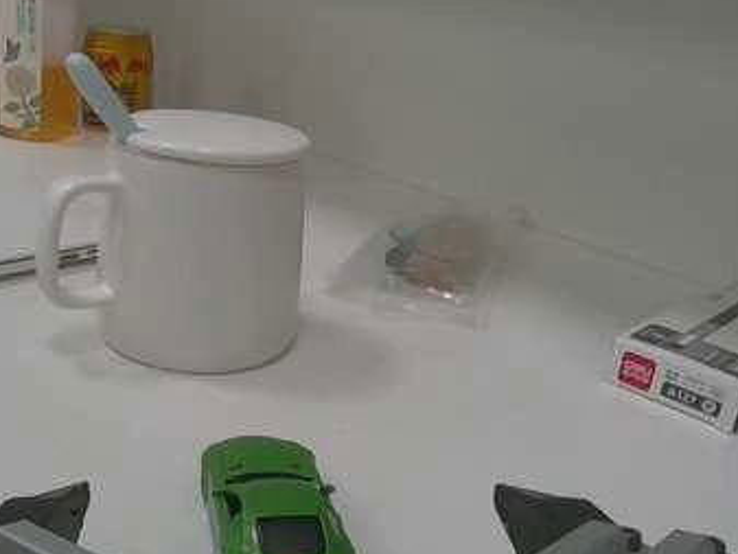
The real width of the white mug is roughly 4.3 in.
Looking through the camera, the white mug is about 13.7 in away.
